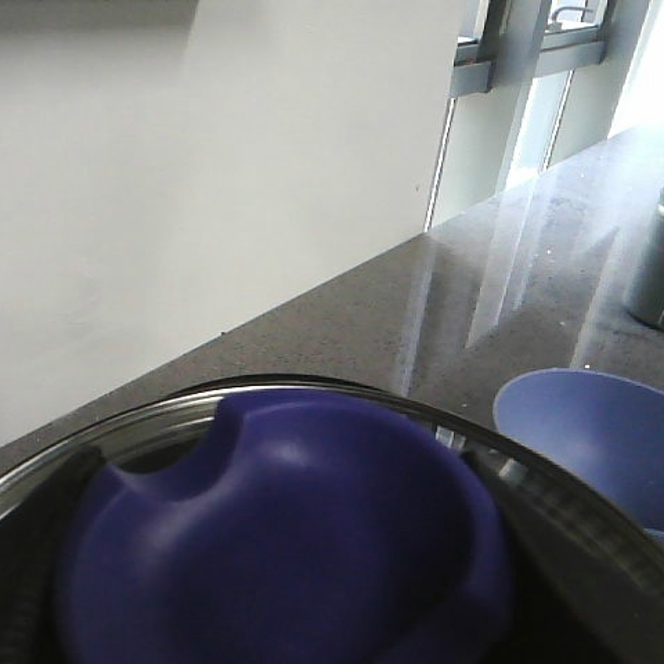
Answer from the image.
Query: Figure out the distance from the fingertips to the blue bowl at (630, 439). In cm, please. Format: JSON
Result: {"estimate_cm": 44.4}
